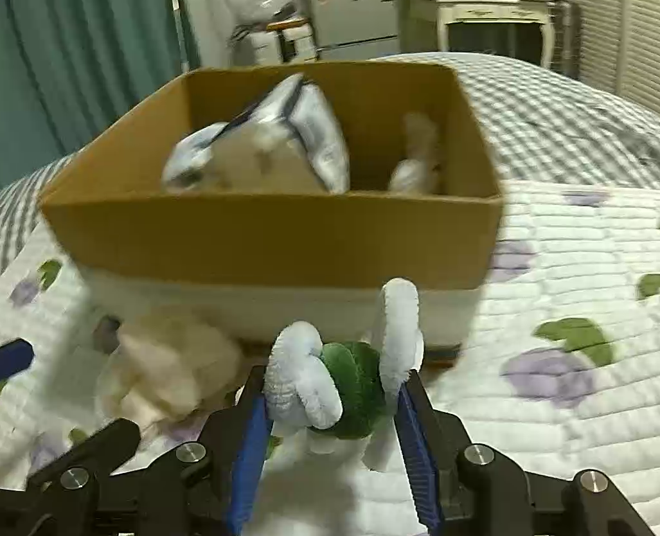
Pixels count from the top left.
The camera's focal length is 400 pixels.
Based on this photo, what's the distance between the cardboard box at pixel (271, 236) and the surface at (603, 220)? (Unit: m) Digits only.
0.27
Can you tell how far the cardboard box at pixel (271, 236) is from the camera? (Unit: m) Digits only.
0.15
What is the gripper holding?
A green and white plush object
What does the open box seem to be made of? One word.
Cardboard
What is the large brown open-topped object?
It is an open box with a few items inside.
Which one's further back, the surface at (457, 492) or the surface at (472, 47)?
surface at (472, 47)
